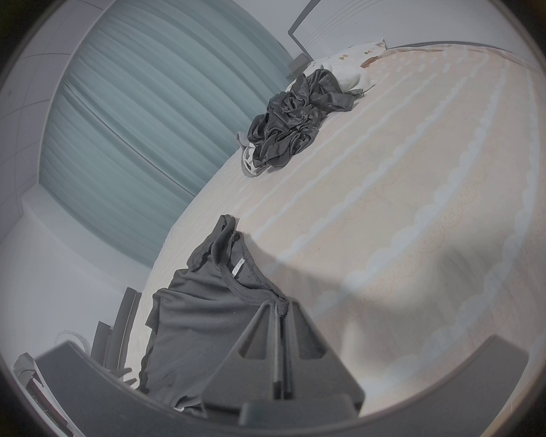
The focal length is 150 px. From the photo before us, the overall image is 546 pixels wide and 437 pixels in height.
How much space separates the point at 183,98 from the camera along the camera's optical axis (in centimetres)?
106.5

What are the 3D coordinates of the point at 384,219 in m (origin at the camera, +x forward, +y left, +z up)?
(0.124, -0.104, -0.001)

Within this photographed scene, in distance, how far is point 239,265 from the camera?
0.699ft

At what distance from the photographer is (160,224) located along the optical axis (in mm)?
1723

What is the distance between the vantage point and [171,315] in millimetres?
263

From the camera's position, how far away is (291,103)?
337 mm

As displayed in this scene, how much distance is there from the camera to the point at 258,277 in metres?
0.174

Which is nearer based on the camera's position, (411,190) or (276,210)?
(411,190)

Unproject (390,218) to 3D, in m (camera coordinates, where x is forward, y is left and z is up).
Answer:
(0.120, -0.109, 0.000)

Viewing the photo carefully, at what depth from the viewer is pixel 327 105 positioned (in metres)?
0.325

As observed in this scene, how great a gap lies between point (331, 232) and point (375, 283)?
7.1 cm

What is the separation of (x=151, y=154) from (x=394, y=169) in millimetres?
1878

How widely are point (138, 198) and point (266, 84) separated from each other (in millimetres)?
1875

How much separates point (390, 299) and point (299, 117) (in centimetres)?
39.8

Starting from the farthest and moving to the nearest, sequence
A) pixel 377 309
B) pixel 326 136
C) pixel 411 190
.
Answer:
pixel 326 136, pixel 411 190, pixel 377 309

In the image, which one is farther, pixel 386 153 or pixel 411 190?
pixel 386 153

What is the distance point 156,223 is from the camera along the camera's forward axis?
1704 millimetres

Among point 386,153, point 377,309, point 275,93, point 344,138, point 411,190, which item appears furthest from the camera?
point 275,93

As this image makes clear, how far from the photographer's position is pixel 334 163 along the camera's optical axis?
224 millimetres

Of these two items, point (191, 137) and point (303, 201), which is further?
point (191, 137)

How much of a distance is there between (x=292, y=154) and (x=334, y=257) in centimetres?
27.6

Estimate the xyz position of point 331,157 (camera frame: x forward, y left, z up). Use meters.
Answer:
(0.237, -0.098, 0.102)

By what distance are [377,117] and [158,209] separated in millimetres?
2112
